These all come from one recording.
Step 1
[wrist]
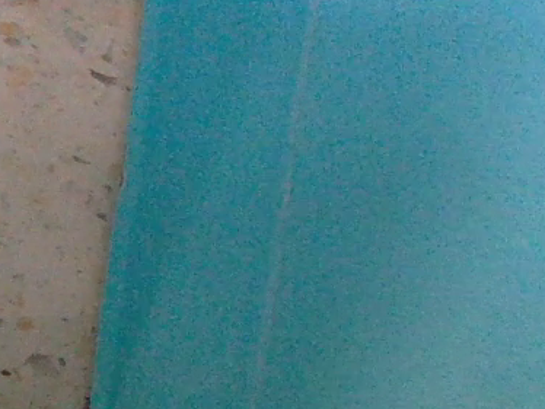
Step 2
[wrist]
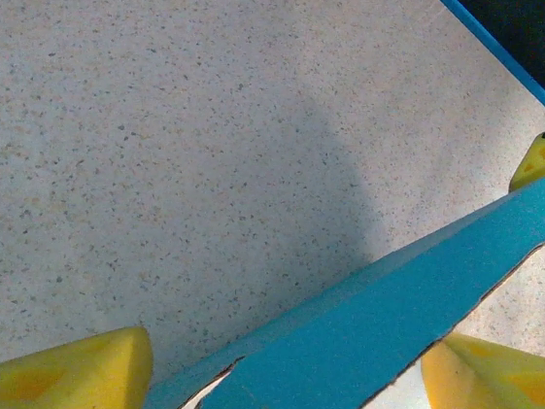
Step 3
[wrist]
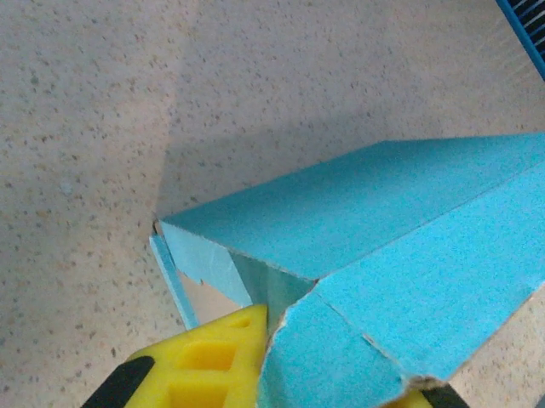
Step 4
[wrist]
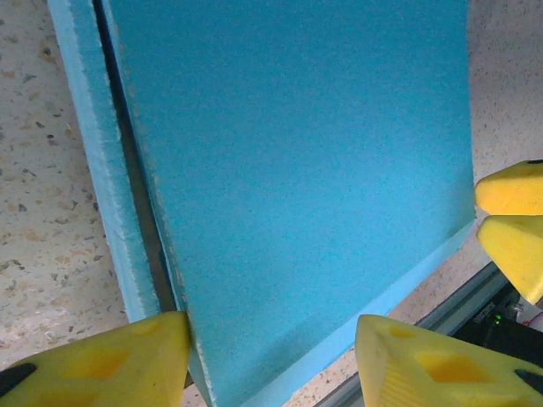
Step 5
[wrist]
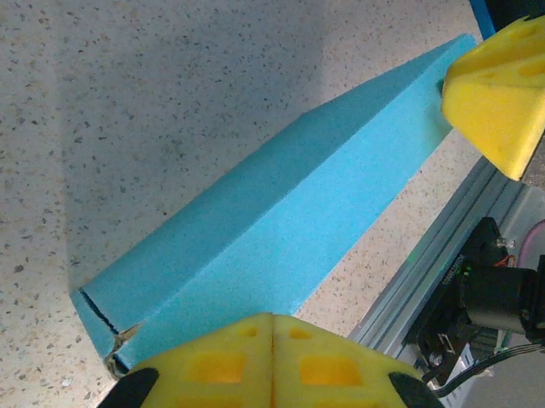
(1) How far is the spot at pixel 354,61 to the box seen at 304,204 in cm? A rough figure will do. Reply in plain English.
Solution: distance from the spot at pixel 354,61 to the box seen at 304,204 is roughly 25cm
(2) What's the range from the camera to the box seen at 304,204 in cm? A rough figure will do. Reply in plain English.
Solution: In camera coordinates, the box seen at 304,204 has a depth of 11cm.
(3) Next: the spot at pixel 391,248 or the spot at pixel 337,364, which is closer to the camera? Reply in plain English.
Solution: Between the spot at pixel 391,248 and the spot at pixel 337,364, the one that comes first in depth is the spot at pixel 337,364.
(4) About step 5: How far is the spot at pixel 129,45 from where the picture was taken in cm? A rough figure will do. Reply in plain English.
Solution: Seen from the camera, the spot at pixel 129,45 lies at a depth of 21cm.
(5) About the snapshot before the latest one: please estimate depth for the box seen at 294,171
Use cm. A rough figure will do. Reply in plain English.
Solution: The box seen at 294,171 appears at a camera distance of 11cm.
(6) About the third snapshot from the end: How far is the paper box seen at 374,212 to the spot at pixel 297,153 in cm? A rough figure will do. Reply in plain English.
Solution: The straight-line distance between the paper box seen at 374,212 and the spot at pixel 297,153 is 16cm.
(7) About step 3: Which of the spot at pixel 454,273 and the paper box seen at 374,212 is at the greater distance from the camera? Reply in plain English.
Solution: Between the spot at pixel 454,273 and the paper box seen at 374,212, the one lying at greater depth is the paper box seen at 374,212.
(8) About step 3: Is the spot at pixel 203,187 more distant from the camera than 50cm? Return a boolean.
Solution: False
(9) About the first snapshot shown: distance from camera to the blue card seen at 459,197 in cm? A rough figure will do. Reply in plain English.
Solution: The z-distance from the camera to the blue card seen at 459,197 is 10cm.
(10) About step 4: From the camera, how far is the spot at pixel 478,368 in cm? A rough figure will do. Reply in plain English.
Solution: Measured from the camera, the spot at pixel 478,368 is 6cm away.
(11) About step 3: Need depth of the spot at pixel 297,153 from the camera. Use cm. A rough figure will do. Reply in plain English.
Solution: Relative to the camera, the spot at pixel 297,153 sits at a depth of 26cm.
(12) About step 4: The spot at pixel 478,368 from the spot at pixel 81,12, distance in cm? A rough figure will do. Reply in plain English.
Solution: Straight-line distance, the spot at pixel 478,368 to the spot at pixel 81,12: 11cm.
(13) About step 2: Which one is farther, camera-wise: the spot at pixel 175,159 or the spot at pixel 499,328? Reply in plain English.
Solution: Out of the spot at pixel 175,159 and the spot at pixel 499,328, the one further from the camera is the spot at pixel 499,328.
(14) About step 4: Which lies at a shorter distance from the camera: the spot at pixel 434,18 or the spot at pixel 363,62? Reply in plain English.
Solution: Comparing the spot at pixel 434,18 and the spot at pixel 363,62, the smaller distance from the camera belongs to the spot at pixel 363,62.
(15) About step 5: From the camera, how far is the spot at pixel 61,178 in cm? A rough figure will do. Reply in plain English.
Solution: The distance between the lens and the spot at pixel 61,178 is 18cm.
